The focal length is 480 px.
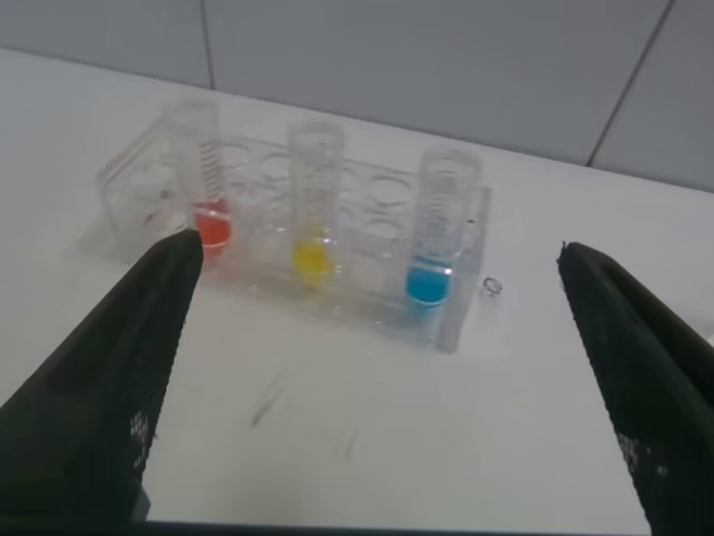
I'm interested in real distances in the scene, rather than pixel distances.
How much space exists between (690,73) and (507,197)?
0.171m

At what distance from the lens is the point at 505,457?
10.39 inches

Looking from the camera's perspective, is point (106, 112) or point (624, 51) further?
point (106, 112)

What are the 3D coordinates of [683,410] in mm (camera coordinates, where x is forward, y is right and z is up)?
(78, 52, -23)

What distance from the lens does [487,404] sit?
28.7 centimetres

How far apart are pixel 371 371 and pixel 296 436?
61 mm

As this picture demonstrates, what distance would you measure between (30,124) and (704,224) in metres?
0.635

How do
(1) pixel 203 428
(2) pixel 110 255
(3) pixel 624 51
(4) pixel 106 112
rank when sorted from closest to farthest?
(1) pixel 203 428 < (2) pixel 110 255 < (3) pixel 624 51 < (4) pixel 106 112

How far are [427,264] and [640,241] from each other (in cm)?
22.5

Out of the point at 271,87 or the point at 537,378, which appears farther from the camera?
the point at 271,87

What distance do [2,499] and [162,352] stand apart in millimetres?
39

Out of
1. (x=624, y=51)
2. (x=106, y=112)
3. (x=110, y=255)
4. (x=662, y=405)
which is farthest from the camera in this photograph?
(x=106, y=112)

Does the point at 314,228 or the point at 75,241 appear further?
the point at 75,241

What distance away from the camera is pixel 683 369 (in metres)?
0.085

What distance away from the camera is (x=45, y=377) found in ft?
0.245

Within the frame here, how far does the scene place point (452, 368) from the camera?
0.303 m

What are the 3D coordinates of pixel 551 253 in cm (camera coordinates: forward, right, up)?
(38.4, 15.2, 1.1)

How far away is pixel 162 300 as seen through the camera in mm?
96

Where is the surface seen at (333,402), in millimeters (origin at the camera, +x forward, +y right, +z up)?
(279, -14, -78)

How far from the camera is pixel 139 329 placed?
0.085 metres

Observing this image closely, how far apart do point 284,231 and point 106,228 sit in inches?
5.90

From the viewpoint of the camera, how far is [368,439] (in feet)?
0.868

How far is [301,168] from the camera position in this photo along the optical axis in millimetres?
260
